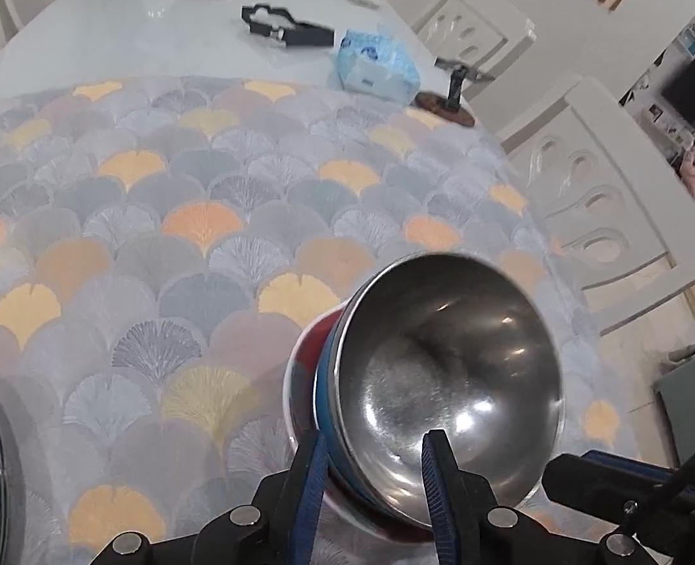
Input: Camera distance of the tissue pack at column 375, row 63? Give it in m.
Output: 0.446
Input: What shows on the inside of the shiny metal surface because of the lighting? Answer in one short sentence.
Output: Bright reflections of light show on it.
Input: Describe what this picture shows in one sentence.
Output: A black gripper is held over a shiny metal bowl stacked in other dishes on a table with a colourful fan-patterned cover.
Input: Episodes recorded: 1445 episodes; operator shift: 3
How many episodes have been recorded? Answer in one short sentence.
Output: 1445 episodes have been recorded.
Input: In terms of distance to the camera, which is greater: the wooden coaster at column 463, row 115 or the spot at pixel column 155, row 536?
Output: wooden coaster at column 463, row 115
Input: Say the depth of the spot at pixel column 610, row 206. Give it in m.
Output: 0.434
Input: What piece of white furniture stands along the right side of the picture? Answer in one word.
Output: Chair
